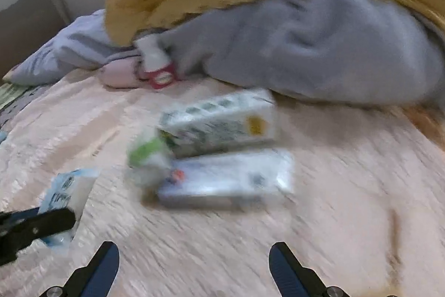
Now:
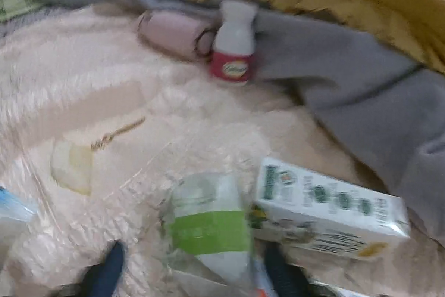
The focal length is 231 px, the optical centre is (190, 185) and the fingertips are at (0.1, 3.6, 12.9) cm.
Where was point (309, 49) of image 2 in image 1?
[191, 41]
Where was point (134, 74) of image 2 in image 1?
[104, 108]
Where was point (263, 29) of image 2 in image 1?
[168, 44]
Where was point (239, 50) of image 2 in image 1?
[160, 65]
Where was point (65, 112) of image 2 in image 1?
[71, 143]
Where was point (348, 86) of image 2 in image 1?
[219, 48]
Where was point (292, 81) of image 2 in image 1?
[198, 65]
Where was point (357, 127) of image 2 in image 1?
[235, 67]
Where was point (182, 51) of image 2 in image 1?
[130, 83]
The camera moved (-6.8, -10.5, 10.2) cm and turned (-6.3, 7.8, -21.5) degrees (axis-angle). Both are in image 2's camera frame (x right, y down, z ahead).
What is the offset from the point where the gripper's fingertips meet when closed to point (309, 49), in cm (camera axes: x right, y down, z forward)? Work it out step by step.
Same point in image 1: (191, 41)
Lens distortion: too large to triangulate
Depth by eye ~ 17.4 cm
Right of the camera ~ 11.6 cm
Down from the camera ~ -13.2 cm
From the fingertips = (right, down, depth) - fingertips = (11.6, -13.2, 17.4) - (0.1, 3.6, 12.9) = (11.5, -16.8, 4.5) cm
Would closing now pinch that exact spot? no
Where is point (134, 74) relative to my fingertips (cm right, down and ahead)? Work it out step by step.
Same point in image 1: (104, 108)
Lens distortion: too large to triangulate
Depth by eye ~ 23.2 cm
Right of the camera ~ -6.3 cm
Down from the camera ~ -12.4 cm
From the fingertips = (right, down, depth) - fingertips = (-6.3, -12.4, 23.2) - (0.1, 3.6, 12.9) = (-6.4, -16.0, 10.3) cm
Would closing now pinch that exact spot? no
